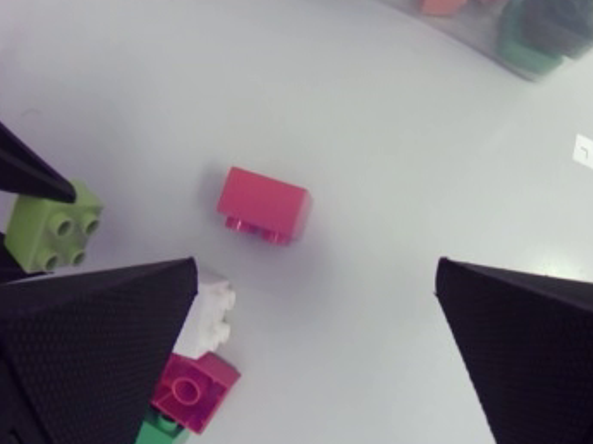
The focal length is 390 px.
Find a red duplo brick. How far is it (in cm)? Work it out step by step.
Pixel: (263, 202)
Edge pixels: (221, 194), (305, 221)
Span in pixels = √((305 - 221)² + (221 - 194)²) = 88 px
Physical span ≈ 3.4 cm
Depth = focal length × physical span / span in pixels = 390 × 3.4 / 88 = 15.1 cm
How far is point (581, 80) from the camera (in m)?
0.18
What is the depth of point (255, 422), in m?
0.16
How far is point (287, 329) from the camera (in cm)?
16.5
